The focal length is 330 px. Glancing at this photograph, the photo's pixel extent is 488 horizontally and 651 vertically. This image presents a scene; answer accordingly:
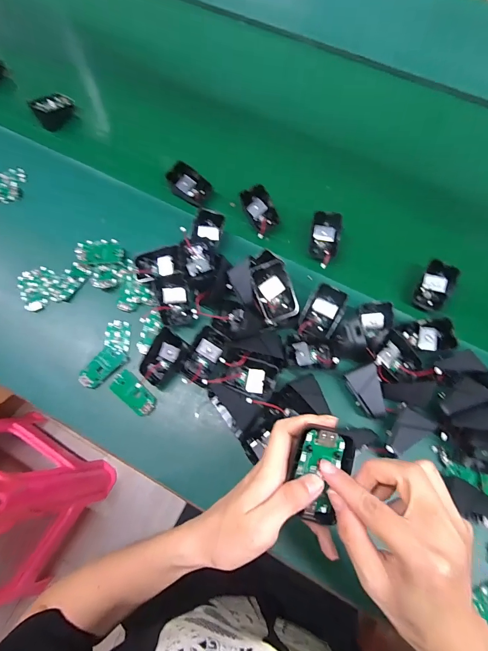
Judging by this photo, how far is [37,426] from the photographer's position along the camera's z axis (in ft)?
3.439

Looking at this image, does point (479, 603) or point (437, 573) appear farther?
point (479, 603)

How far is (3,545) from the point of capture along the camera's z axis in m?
1.111

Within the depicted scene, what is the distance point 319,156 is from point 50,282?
2.200 feet

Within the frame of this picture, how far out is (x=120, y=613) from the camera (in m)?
0.287

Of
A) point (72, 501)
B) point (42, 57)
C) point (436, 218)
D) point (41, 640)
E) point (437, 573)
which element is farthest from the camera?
point (42, 57)

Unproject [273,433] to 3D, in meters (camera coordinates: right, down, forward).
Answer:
(0.023, 0.085, 0.256)

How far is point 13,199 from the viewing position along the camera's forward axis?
533mm

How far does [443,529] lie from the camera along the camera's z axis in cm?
19.9

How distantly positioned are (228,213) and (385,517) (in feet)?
1.547

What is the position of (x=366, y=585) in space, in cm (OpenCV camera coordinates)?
(7.9, 16.8, 21.1)

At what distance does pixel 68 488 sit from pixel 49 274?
2.282ft

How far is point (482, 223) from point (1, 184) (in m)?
0.917

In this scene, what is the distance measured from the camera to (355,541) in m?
0.216

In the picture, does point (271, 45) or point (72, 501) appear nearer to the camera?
point (271, 45)

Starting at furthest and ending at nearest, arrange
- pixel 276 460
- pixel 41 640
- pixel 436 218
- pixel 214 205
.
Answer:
pixel 436 218 → pixel 214 205 → pixel 41 640 → pixel 276 460

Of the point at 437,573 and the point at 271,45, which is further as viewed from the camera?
the point at 271,45

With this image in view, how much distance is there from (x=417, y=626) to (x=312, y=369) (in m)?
0.257

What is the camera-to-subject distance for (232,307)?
1.454 feet

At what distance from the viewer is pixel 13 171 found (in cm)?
55.1

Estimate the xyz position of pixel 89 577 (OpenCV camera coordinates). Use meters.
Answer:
(-0.139, 0.227, 0.294)

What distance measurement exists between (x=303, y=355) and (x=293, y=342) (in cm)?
2.2

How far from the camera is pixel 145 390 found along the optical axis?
0.421 m
